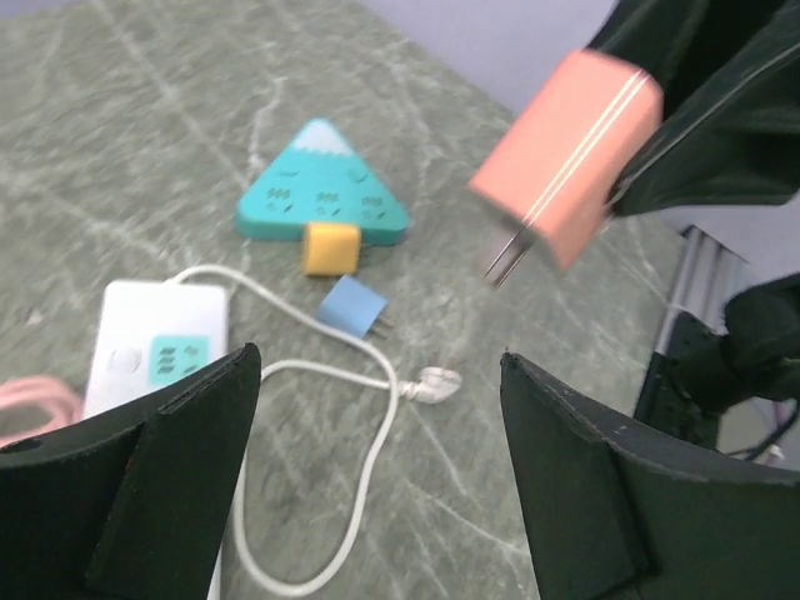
### Determine whether the yellow plug is wider than 0.02 metres.
yes

### The yellow plug and the white power strip near column 163, row 330: which is further from the camera?
the yellow plug

